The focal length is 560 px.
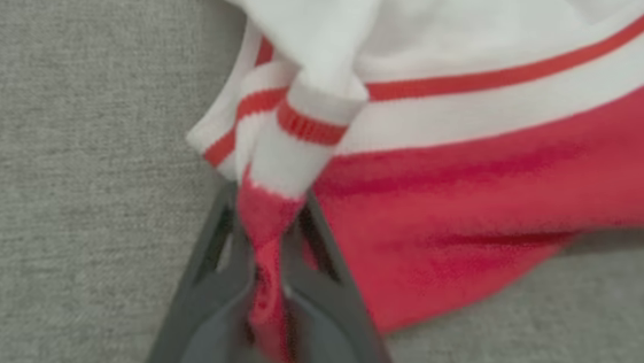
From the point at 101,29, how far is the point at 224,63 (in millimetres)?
36

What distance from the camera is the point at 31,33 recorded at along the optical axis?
5.57 inches

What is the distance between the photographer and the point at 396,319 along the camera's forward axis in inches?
4.43

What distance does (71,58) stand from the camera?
0.454 feet

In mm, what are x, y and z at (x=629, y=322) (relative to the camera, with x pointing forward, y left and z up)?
(121, -64, -29)

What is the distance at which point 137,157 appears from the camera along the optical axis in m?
0.124

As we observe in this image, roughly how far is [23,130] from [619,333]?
137 mm

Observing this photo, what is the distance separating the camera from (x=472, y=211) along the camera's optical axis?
0.395 feet

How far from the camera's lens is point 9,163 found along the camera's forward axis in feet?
0.394

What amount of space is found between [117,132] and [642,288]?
121 mm

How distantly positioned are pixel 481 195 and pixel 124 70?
3.56 inches

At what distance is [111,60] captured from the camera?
13.9 centimetres

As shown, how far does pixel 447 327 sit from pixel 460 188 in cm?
2.8

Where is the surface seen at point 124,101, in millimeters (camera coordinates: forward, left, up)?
(133, 48, 19)

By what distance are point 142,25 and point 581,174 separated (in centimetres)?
11.3

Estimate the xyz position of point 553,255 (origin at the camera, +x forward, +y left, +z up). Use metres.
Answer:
(0.127, -0.051, -0.016)

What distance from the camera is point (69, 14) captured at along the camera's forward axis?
0.147 metres

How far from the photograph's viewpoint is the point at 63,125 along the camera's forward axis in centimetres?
12.7
